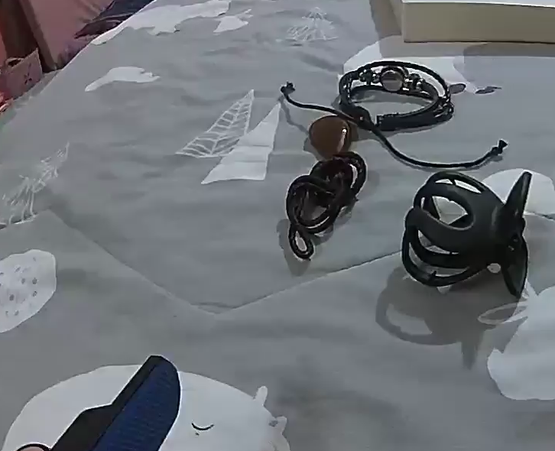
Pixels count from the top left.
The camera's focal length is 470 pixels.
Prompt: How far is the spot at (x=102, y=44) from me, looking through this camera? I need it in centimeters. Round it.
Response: 48

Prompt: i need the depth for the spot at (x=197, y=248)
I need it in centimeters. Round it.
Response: 22

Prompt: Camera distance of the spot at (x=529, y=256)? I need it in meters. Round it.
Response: 0.18

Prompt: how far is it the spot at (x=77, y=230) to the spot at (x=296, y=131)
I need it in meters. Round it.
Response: 0.14

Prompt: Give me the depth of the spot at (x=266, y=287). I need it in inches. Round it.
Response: 8

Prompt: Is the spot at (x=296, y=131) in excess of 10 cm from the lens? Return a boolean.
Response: true

